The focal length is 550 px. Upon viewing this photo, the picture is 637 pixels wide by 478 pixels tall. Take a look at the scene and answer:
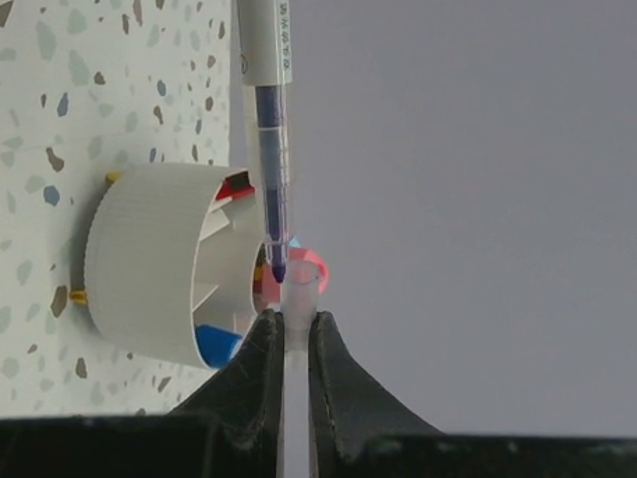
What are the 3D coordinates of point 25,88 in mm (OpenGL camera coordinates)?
(-167, 86, -308)

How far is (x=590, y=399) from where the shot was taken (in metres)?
0.63

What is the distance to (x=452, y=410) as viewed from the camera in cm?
67.8

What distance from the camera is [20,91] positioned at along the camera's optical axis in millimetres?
303

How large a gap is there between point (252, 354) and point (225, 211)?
278mm

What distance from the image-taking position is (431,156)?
0.60 metres

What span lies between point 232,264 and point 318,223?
0.936 feet

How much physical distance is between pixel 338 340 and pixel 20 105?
0.890 feet

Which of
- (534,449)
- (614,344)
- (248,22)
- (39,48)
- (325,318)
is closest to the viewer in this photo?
(534,449)

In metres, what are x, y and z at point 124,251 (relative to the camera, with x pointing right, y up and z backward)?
(-0.124, -0.008, -0.346)

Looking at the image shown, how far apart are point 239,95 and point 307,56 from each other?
0.09m

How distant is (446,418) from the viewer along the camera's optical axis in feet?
2.24

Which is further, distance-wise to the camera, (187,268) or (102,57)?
(102,57)

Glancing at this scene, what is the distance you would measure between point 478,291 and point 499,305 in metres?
0.03

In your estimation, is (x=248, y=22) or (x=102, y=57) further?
(x=102, y=57)

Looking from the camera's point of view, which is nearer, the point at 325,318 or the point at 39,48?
the point at 325,318

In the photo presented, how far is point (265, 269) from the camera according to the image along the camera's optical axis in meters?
0.38

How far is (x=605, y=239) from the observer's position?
579 mm

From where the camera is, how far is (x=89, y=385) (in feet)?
1.32

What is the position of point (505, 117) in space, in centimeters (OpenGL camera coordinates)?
(19.2, 12.5, -57.3)

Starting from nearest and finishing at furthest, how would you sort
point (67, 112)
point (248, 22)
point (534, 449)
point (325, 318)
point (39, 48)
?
point (534, 449)
point (248, 22)
point (325, 318)
point (39, 48)
point (67, 112)

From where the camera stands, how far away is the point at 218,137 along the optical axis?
584mm

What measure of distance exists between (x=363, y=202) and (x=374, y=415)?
55.8 cm
